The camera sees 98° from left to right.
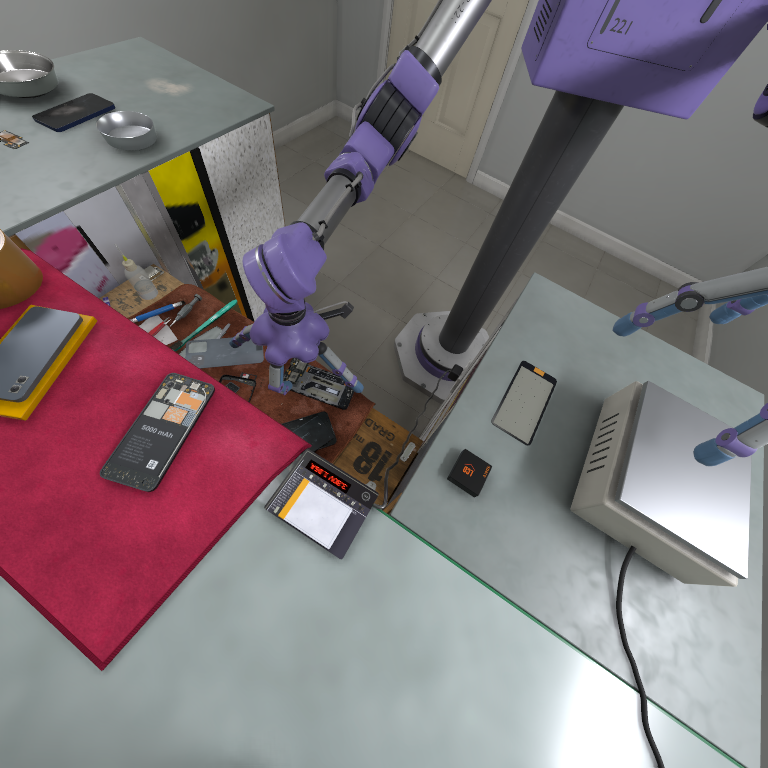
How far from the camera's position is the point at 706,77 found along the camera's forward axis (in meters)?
0.623

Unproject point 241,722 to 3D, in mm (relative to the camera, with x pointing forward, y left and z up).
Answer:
(334, 143, -340)

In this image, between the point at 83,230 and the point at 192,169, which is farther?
the point at 192,169

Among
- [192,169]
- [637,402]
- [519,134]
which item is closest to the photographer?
[637,402]

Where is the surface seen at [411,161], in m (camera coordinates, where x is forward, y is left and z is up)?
(2.491, -0.206, 1.668)

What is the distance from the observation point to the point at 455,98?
7.075 ft

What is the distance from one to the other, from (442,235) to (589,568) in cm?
207.6

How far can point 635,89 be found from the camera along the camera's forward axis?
2.121 ft

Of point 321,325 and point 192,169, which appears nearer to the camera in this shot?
point 321,325

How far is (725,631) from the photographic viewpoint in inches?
17.17

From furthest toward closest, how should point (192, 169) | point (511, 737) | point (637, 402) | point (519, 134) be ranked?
point (519, 134) > point (192, 169) > point (637, 402) > point (511, 737)

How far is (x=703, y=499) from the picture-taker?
16.42 inches

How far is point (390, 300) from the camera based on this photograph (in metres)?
1.819

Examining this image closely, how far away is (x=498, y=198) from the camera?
242.2cm

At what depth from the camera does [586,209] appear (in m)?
2.197

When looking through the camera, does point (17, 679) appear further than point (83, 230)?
No

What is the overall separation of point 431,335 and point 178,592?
1356mm

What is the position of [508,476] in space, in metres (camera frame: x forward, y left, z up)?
(0.494, -0.185, -0.138)

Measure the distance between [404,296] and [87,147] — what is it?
1.362 metres

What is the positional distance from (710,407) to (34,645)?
101.9cm

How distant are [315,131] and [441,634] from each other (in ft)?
10.165

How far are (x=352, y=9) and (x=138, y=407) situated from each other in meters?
2.923

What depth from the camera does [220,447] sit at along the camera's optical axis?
17.87 inches
